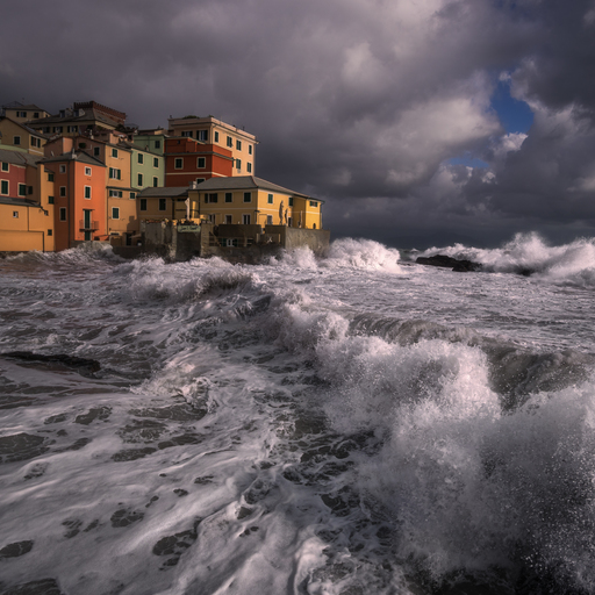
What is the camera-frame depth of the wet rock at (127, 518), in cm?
343.4
